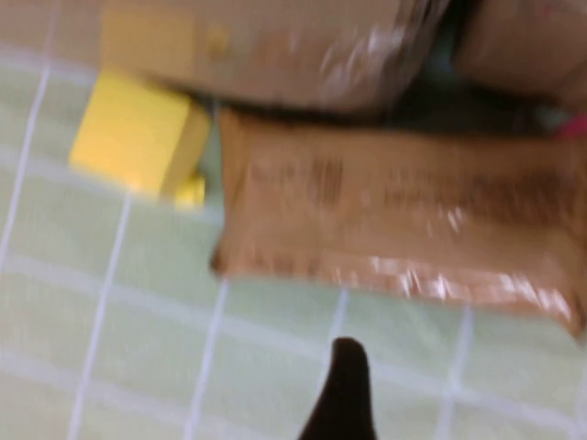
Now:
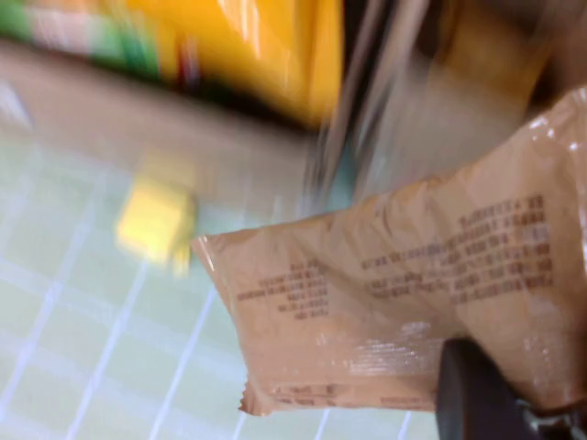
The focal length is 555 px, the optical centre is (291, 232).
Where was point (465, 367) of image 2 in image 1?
on the gripper
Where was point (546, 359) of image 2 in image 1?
moved
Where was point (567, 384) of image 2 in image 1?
on the gripper
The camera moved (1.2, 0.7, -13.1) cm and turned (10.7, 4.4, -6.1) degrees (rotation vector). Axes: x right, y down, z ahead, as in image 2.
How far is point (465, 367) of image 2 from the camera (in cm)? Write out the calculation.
Same point in image 1: it moves with the camera, so can't triangulate
Depth ≈ 10.1 cm
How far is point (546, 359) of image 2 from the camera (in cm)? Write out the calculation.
Same point in image 1: it moved, so can't triangulate
Depth ≈ 10.6 cm
